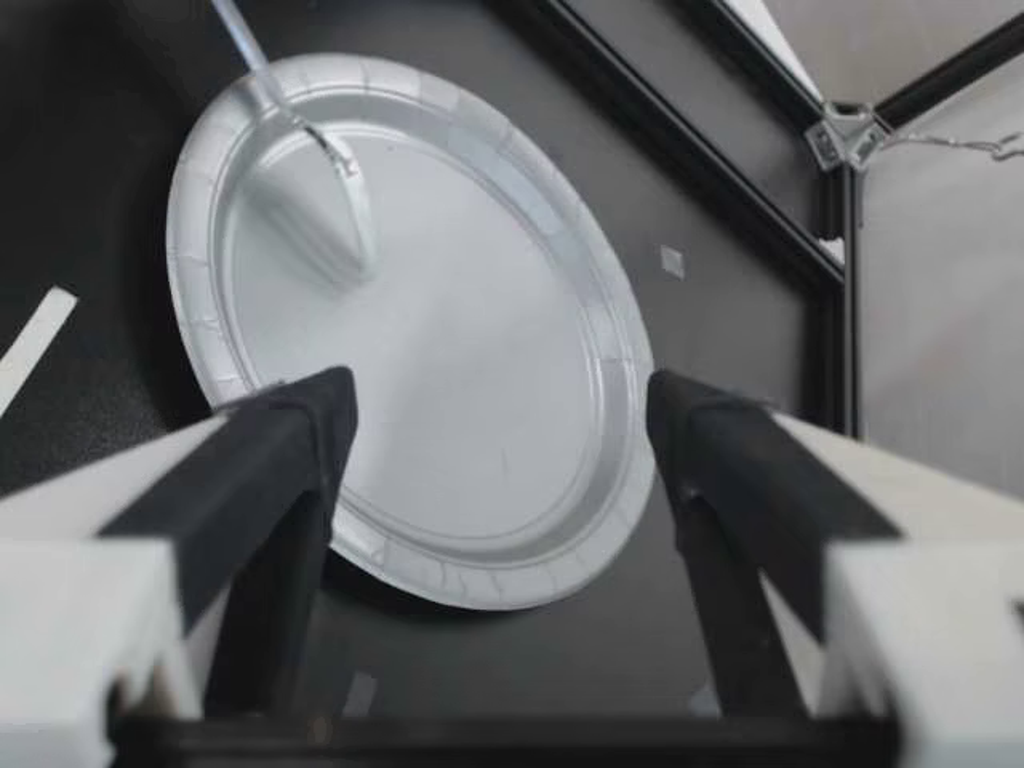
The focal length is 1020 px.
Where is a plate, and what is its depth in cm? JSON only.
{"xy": [492, 343], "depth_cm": 47.1}
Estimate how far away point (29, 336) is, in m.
0.325
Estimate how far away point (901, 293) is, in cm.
70.2
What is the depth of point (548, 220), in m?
0.528
